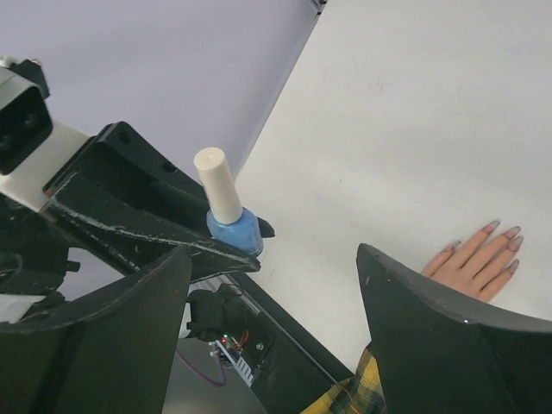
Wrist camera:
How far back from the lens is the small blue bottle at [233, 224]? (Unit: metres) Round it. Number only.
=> 0.19
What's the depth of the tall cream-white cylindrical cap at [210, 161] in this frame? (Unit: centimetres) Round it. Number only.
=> 16
